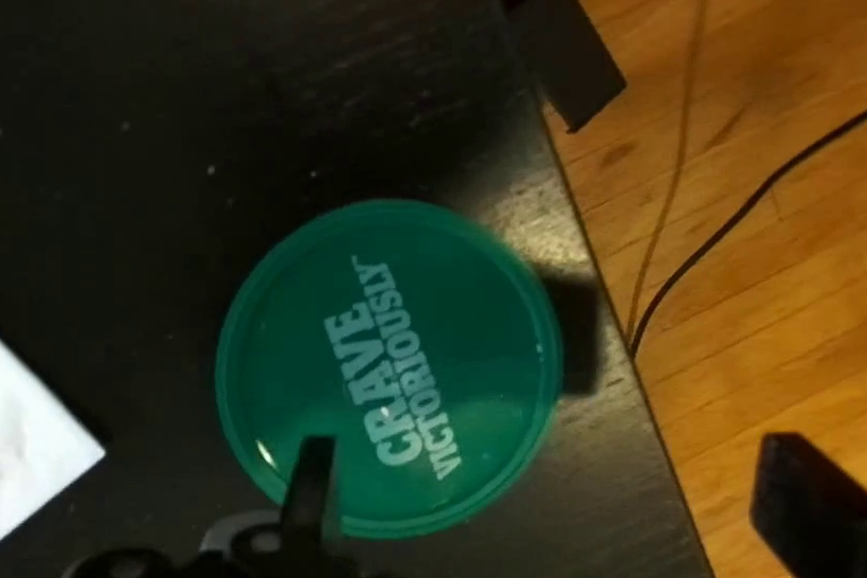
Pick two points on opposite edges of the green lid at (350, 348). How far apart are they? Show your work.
Physical size ≈ 8.8 cm
Edge pixels: (237, 293), (540, 442)
Size in pixels = sqrt((540 - 237)^2 + (442 - 293)^2) = 338 px
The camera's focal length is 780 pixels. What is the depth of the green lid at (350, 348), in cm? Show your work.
Depth = focal length * physical size / size in pixels = 780 * 8.8 / 338 = 20.3 cm
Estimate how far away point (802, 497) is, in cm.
14.2
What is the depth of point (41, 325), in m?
0.19
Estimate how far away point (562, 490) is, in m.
0.22
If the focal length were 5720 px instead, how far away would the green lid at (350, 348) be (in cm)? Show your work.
Depth = focal length * physical size / size in pixels = 5720 * 8.8 / 338 = 148.9 cm
